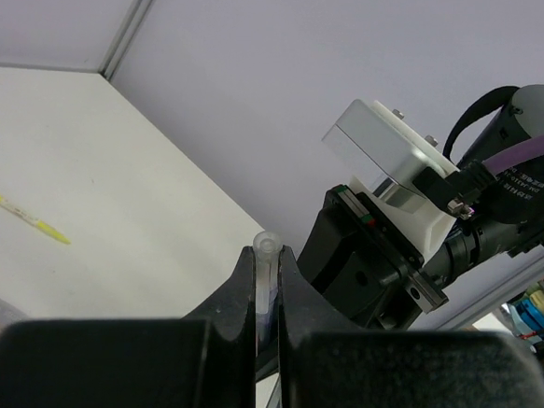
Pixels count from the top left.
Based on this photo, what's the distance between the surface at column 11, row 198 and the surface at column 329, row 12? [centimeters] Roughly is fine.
around 64 centimetres
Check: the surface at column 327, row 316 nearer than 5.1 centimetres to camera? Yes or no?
no
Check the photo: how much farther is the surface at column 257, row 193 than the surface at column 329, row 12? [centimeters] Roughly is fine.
around 15 centimetres
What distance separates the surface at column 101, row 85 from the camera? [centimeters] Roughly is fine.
around 82 centimetres
